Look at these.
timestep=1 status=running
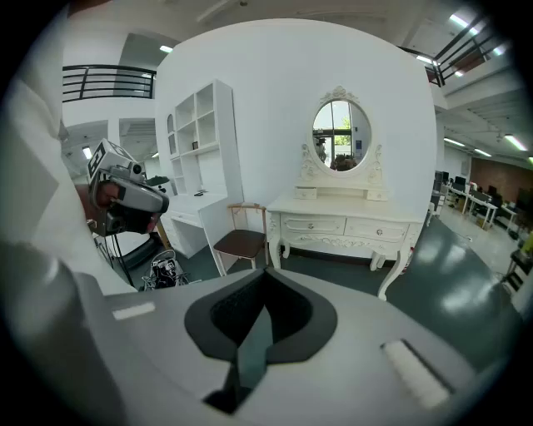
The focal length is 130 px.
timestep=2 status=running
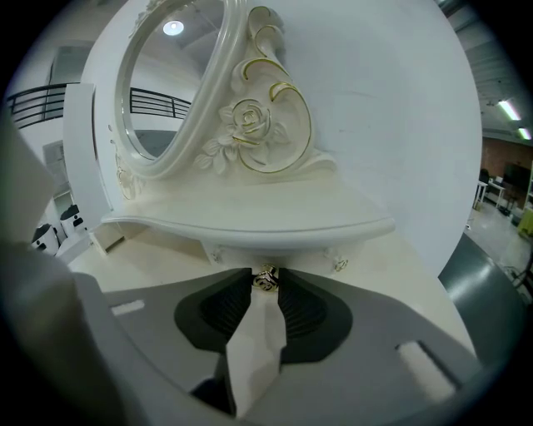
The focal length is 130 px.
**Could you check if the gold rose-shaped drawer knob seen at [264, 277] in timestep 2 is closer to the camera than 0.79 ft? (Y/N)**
Y

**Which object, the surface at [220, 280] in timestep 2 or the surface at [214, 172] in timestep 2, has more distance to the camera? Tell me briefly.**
The farther one is the surface at [214, 172] in timestep 2.

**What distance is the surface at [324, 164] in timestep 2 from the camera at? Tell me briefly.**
Around 0.6 ft.

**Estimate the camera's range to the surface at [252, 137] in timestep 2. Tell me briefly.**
Somewhere near 0.5 ft.

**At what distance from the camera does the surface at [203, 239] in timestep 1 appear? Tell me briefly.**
The camera is 5.4 ft from the surface at [203, 239] in timestep 1.

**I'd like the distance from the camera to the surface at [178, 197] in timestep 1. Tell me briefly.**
Close to 5.0 ft.

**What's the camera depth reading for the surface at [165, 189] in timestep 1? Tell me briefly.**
5.6 ft or so.

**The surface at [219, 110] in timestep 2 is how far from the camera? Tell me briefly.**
Around 0.5 ft.

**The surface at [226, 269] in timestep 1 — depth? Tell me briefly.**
4.0 ft.

